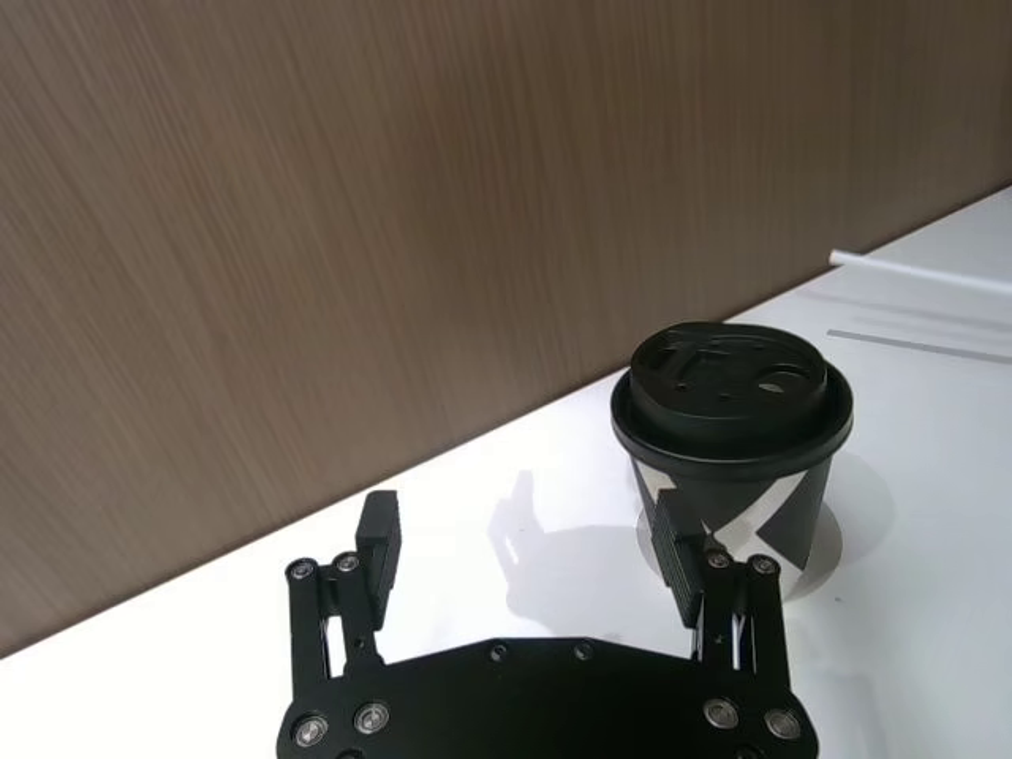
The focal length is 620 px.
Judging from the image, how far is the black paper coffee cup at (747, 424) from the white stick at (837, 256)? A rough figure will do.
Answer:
386 millimetres.
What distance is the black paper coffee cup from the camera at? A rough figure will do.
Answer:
204 millimetres.
